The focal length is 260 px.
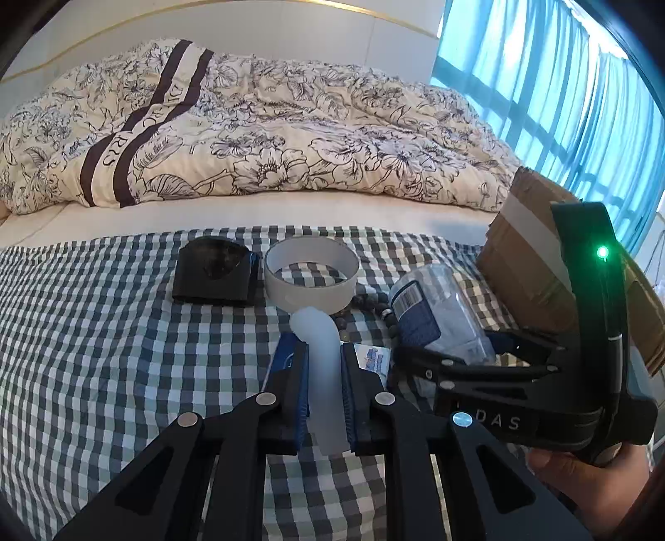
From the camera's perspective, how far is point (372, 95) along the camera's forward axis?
20.56 inches

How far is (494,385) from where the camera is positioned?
0.303ft

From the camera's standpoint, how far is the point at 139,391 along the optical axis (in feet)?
0.444

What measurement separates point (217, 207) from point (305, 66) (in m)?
0.572

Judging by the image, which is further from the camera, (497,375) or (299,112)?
(299,112)

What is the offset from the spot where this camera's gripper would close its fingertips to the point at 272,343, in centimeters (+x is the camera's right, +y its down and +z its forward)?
(-3.7, 0.8, 5.7)

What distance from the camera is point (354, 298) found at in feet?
0.751

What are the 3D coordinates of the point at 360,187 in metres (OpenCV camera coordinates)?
(0.062, -0.157, 0.385)

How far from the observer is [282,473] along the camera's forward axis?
0.120 metres

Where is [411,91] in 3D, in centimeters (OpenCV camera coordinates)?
(24.2, -52.5, 51.7)

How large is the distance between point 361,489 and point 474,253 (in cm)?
32.7

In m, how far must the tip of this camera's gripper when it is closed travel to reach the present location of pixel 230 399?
0.075

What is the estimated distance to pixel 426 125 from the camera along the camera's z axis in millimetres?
478

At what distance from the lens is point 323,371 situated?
0.359 feet

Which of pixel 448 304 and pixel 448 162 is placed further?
pixel 448 162

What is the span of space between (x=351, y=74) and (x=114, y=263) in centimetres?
72.6

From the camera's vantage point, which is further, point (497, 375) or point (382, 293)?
point (382, 293)

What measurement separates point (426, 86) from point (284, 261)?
763 millimetres

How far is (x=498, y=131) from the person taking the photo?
108.2 cm

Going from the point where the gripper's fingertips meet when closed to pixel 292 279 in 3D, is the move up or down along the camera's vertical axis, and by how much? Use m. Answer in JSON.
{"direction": "up", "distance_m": 0.040}

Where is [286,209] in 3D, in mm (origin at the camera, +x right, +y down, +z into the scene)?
(-48, -105, 339)

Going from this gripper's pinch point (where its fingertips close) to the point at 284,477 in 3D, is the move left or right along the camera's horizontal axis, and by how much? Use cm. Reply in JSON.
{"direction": "left", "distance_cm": 2.2}

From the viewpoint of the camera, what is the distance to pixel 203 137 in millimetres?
347

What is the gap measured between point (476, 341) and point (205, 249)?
212 millimetres

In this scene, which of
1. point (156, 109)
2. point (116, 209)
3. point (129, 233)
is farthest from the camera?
point (156, 109)

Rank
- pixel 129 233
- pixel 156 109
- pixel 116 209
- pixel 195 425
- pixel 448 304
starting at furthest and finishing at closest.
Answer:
pixel 156 109, pixel 116 209, pixel 129 233, pixel 448 304, pixel 195 425

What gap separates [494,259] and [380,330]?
0.187 meters
